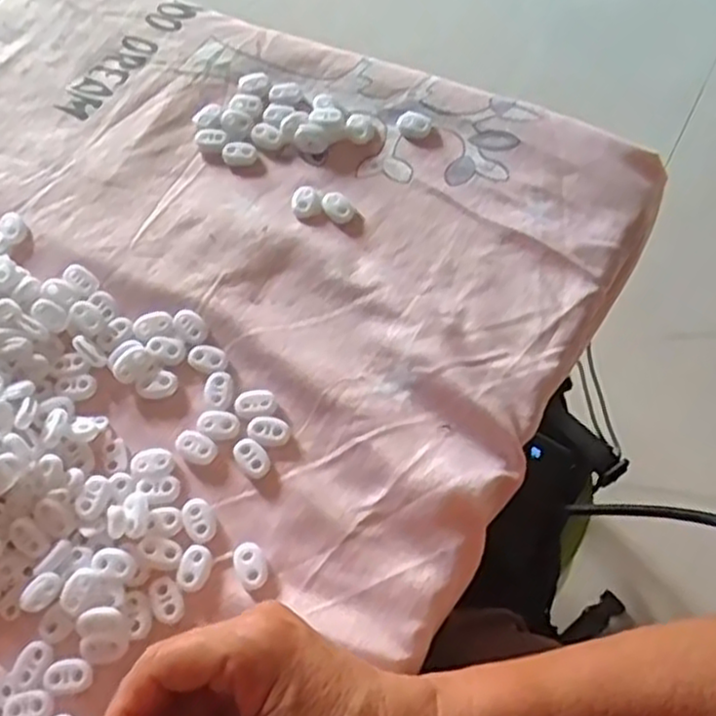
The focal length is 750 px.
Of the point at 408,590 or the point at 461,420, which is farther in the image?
the point at 461,420

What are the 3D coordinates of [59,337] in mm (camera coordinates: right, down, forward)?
(-168, -12, 424)

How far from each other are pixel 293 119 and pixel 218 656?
32.9 cm

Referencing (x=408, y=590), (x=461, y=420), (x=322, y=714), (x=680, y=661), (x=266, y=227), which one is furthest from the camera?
(x=266, y=227)

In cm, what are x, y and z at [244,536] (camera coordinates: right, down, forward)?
(-5.7, 9.0, 37.8)

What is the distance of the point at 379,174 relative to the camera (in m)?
0.472

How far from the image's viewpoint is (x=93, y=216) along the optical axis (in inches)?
18.12

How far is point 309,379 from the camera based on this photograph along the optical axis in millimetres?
407

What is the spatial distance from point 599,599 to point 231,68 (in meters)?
0.653

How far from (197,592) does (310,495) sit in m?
0.072

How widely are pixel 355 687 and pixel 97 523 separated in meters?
0.159

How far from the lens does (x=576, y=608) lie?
822 millimetres

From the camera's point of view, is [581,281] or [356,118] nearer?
[581,281]

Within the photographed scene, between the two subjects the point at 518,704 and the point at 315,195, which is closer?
the point at 518,704

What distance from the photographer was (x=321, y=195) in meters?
0.460

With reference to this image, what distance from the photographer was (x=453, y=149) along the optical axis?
0.474m

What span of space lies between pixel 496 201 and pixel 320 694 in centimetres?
29.9

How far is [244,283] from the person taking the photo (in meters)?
0.435

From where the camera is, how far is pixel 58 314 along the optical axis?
42.2cm

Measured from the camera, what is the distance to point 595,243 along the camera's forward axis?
0.437 metres

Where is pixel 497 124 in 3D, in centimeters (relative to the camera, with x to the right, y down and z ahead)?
(8.8, -14.7, 47.4)

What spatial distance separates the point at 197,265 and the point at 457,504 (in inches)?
8.04

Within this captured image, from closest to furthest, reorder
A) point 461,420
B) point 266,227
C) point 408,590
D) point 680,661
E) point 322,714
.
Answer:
1. point 322,714
2. point 680,661
3. point 408,590
4. point 461,420
5. point 266,227
